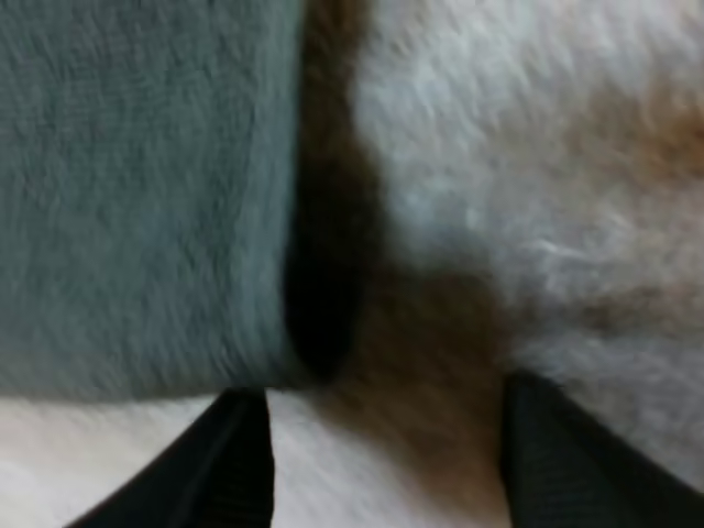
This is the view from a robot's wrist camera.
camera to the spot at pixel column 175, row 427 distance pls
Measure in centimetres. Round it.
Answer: 15 centimetres
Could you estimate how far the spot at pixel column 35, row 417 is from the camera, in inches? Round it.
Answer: 8 inches
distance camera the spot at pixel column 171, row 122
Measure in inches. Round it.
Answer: 5 inches
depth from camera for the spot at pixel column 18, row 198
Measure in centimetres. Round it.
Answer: 16 centimetres
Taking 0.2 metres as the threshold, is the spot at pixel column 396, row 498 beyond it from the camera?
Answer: no
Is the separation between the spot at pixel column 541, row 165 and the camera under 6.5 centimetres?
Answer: no
